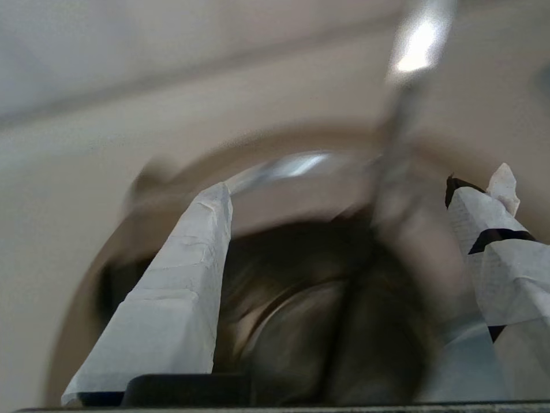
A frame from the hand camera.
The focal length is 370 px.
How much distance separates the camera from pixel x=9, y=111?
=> I'd estimate 322 mm.
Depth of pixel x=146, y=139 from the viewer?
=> About 312 mm.
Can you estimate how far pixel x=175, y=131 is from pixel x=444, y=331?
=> Somewhere around 246 mm.
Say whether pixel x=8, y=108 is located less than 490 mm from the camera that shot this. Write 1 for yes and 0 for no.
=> 1
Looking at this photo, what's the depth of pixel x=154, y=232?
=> Its depth is about 262 mm.
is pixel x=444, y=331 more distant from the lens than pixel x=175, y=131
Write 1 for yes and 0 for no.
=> 0
